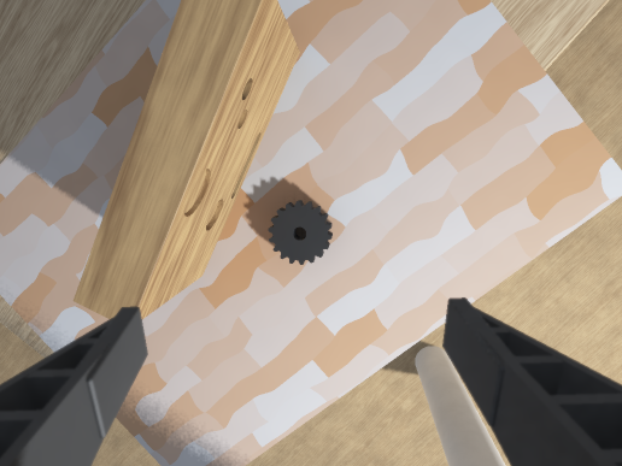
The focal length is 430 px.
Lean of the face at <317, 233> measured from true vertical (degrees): 90 degrees
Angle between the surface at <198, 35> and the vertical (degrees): 90 degrees
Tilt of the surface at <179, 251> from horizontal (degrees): 90 degrees
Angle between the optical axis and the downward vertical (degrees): 10 degrees
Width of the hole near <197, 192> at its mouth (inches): 1.3 inches
